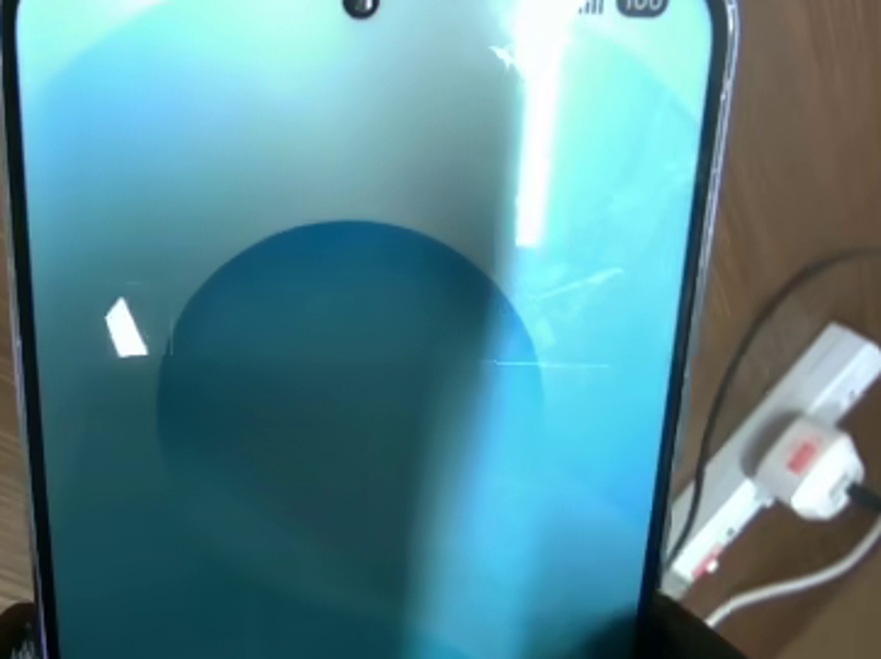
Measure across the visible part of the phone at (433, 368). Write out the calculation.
Actual span ~ 6.9 cm
Endpoints: (20, 368), (682, 368)
Span in pixels = 682 - 20 = 662 px
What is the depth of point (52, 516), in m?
0.084
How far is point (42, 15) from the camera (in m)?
0.072
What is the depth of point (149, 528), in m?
0.084
